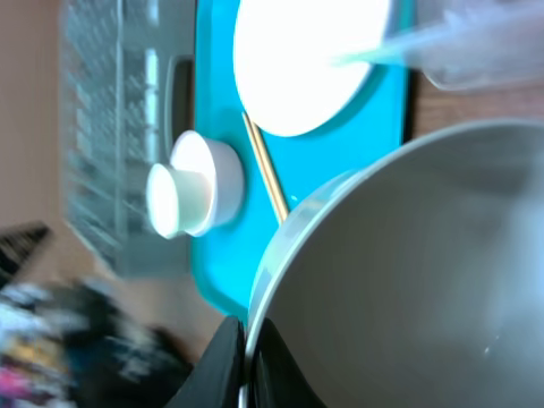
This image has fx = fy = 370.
Operator: Which one is more in the foreground, the teal tray at pixel (360, 135) or the white cup at pixel (177, 187)?
Robot: teal tray
Operator: Planning a pinch grasp: is the white cup at pixel (177, 187) narrower than the 9.4 centimetres finger gap?
Robot: yes
Operator: Measure the teal tray at pixel (360, 135) to the white cup at pixel (177, 187), straight line. Answer in cm. Leave out the unit.
Robot: 18.6
